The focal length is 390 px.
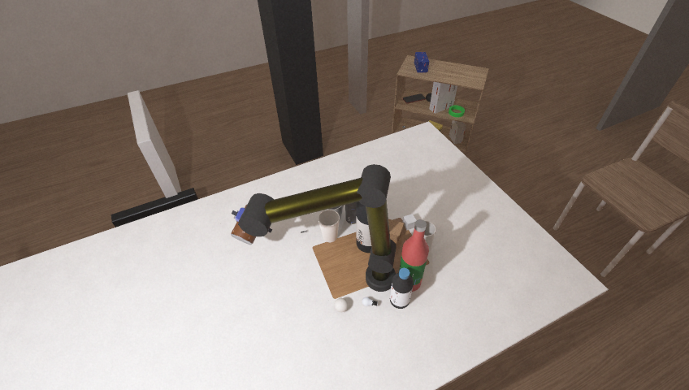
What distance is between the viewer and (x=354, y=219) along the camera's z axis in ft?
4.637

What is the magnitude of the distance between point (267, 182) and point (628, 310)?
2077 millimetres

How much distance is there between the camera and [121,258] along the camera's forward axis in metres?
1.354

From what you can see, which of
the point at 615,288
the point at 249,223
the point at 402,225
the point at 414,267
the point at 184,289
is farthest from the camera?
the point at 615,288

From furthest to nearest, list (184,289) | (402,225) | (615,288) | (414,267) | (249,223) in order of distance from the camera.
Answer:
(615,288) → (402,225) → (184,289) → (414,267) → (249,223)

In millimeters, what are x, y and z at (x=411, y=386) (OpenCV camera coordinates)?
(182, 518, 1054)

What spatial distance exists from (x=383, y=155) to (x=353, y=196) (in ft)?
2.568

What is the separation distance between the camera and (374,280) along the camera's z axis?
1.235 meters

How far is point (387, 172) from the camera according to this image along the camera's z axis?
0.965 metres

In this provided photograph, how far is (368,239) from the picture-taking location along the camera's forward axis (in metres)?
1.290

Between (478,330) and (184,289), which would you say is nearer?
(478,330)

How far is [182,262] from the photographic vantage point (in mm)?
1337

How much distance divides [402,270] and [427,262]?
0.234m

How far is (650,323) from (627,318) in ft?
0.361

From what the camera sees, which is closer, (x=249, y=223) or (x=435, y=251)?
(x=249, y=223)

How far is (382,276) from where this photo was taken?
1.213 m

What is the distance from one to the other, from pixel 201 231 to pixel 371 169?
78.2cm

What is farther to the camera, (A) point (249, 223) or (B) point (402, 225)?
(B) point (402, 225)

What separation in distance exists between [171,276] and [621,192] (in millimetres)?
2265

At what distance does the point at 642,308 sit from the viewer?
7.064ft

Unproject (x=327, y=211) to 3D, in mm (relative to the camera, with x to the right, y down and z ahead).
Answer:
(-58, 58, 1349)

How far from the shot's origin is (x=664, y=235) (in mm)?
2263

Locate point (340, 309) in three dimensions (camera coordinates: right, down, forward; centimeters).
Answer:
(-1.4, 34.5, 117.6)
